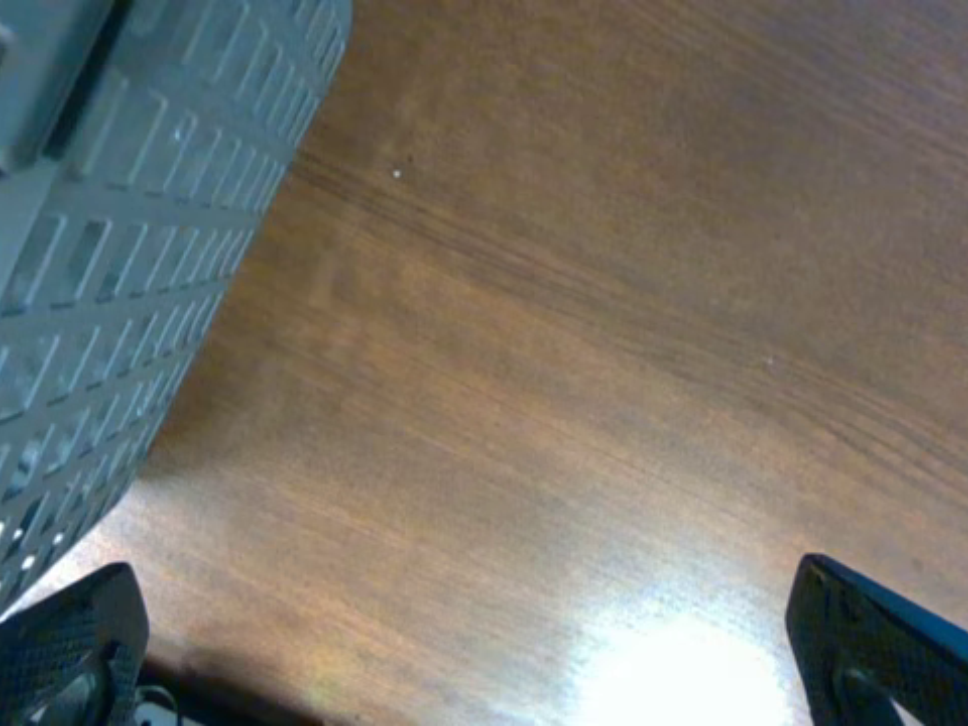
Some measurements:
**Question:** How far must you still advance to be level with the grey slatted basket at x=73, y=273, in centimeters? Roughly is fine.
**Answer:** 10

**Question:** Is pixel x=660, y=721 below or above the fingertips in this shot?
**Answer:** below

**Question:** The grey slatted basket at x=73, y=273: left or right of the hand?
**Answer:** left

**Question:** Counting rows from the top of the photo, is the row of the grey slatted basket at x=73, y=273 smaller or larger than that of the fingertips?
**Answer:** smaller

